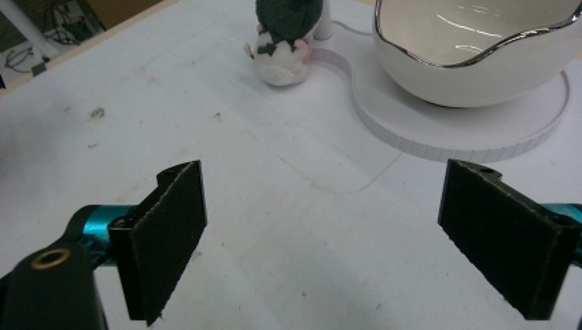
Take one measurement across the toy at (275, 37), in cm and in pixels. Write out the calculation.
Physical span ≈ 5.2 cm
Edge pixels: (257, 33), (310, 45)
Span in pixels = √((310 − 257)² + (45 − 33)²) = 54 px
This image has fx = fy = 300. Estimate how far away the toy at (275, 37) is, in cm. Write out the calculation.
Depth = focal length × physical span ÷ span in pixels = 300 × 5.2 ÷ 54 = 28.9 cm
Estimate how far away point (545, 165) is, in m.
0.206
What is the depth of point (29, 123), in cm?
36.1
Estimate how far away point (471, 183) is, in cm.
8.6
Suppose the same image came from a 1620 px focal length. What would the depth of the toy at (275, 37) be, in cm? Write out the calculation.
Depth = focal length × physical span ÷ span in pixels = 1620 × 5.2 ÷ 54 = 156.0 cm
